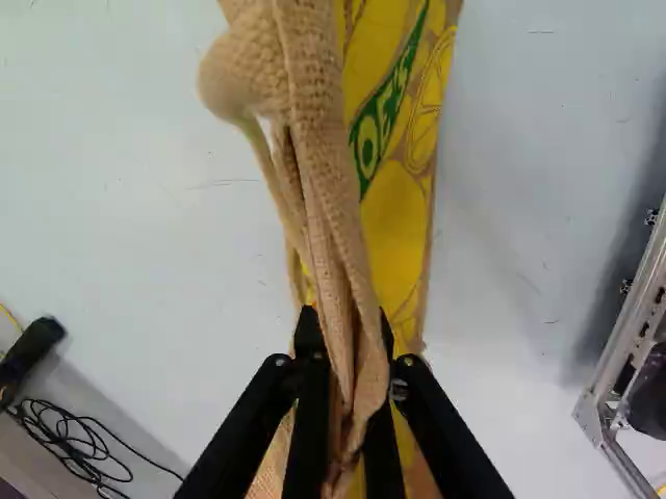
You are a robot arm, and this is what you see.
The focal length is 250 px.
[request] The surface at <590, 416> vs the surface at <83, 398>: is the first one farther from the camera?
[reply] no
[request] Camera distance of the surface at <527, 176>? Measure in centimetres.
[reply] 34.4
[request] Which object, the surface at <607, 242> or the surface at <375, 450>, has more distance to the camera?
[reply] surface at <607, 242>
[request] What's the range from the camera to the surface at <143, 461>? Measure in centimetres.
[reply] 73.1
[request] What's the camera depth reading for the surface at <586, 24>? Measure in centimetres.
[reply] 28.0
